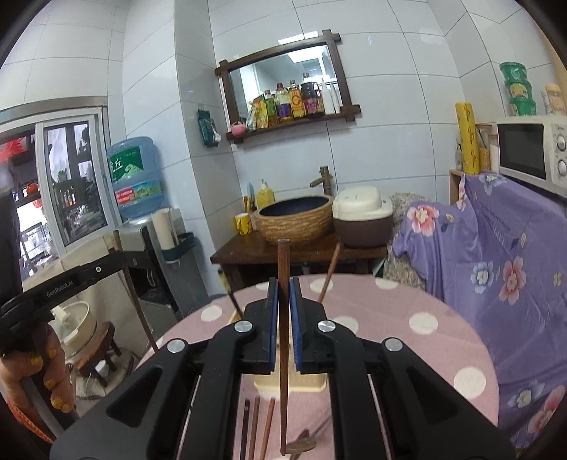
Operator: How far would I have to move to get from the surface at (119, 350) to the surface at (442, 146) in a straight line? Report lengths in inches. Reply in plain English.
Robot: The estimated distance from the surface at (442, 146) to the surface at (119, 350) is 69.7 inches.
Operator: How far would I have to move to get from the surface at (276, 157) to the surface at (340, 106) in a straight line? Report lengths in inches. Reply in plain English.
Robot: The estimated distance from the surface at (340, 106) to the surface at (276, 157) is 18.4 inches.
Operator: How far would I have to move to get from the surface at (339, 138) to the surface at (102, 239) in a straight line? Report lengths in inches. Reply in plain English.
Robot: The estimated distance from the surface at (102, 239) to the surface at (339, 138) is 54.7 inches.
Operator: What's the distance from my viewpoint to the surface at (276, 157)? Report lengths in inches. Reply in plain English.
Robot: The surface at (276, 157) is at a depth of 47.8 inches.
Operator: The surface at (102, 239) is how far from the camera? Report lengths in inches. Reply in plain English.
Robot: From where the picture was taken, the surface at (102, 239) is about 33.8 inches away.
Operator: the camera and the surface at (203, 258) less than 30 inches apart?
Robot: No
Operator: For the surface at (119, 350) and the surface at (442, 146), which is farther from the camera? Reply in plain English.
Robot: As for the surface at (119, 350) and the surface at (442, 146), the farther away is the surface at (442, 146).
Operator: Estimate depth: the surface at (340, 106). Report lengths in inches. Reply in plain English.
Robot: Measured from the camera, the surface at (340, 106) is 38.6 inches away.
